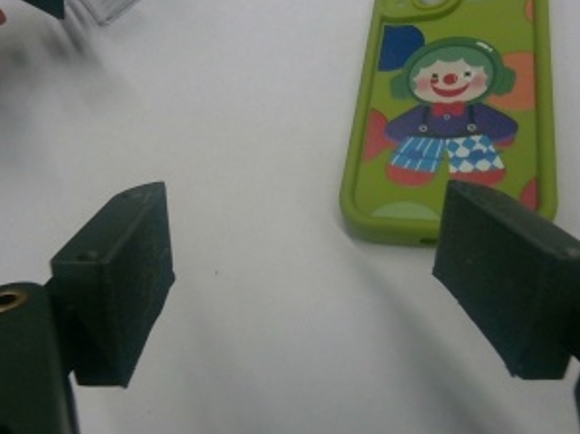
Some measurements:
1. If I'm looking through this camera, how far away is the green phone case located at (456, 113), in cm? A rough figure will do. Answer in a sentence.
The z-distance from the camera to the green phone case located at (456, 113) is 17 centimeters.
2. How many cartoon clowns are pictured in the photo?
There is one cartoon clown.
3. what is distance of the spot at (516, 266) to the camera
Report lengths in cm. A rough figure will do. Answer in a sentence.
From the lens, the spot at (516, 266) is about 8 centimeters away.
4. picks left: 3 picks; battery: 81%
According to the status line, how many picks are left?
3 picks
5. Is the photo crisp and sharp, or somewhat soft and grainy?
It is somewhat soft and grainy.
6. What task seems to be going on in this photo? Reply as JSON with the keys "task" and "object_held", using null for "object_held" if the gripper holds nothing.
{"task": "possibly reaching for the phone case", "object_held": null}
